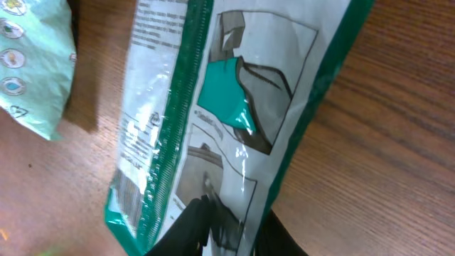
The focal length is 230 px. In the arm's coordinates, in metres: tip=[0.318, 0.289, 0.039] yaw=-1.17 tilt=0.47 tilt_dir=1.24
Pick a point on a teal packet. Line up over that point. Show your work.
Teal packet: at (37, 41)
Spot straight below the gripper: (253, 176)
Error right in the picture ≈ -0.140 m
Error up in the picture ≈ 0.083 m
Picture right, in the arm's axes = (cos(yaw), sin(yaw)) = (cos(-1.17), sin(-1.17)) = (0.390, -0.921)
Picture up, in the arm's axes = (-sin(yaw), cos(yaw)) = (0.921, 0.390)
Move = error right · picture right + error up · picture up = -0.140 · (0.390, -0.921) + 0.083 · (0.921, 0.390) = (0.022, 0.161) m
New position = tip + move = (0.318, 0.289) + (0.022, 0.161) = (0.340, 0.450) m
Length of the move = √(0.022² + 0.161²) = 0.162 m
Lined up before moving (within 0.02 m)? 0.162 ≥ 0.02, so no
